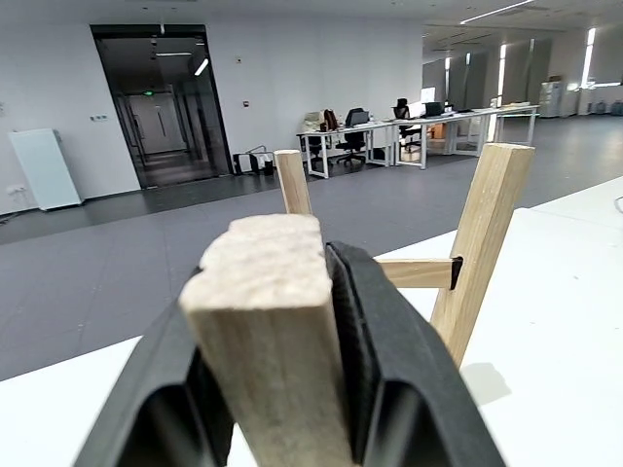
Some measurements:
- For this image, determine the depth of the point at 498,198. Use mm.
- Approx. 180 millimetres
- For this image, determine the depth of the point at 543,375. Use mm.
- Approx. 301 millimetres
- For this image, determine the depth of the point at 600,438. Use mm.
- Approx. 237 millimetres
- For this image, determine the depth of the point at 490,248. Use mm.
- Approx. 191 millimetres
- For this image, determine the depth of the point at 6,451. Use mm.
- Approx. 278 millimetres
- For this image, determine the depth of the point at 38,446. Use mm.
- Approx. 283 millimetres
